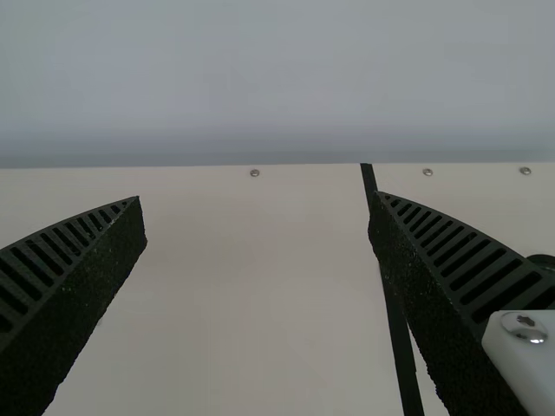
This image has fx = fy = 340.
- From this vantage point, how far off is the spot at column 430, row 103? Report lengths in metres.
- The spot at column 430, row 103 sits about 0.50 metres away.
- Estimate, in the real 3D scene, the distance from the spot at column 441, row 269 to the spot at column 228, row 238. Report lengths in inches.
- Around 15 inches.
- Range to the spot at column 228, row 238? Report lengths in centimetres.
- Its depth is about 44 centimetres.
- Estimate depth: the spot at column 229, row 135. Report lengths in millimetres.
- Roughly 547 millimetres.
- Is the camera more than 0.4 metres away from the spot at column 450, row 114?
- yes
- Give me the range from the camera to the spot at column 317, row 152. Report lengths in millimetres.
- Roughly 571 millimetres.
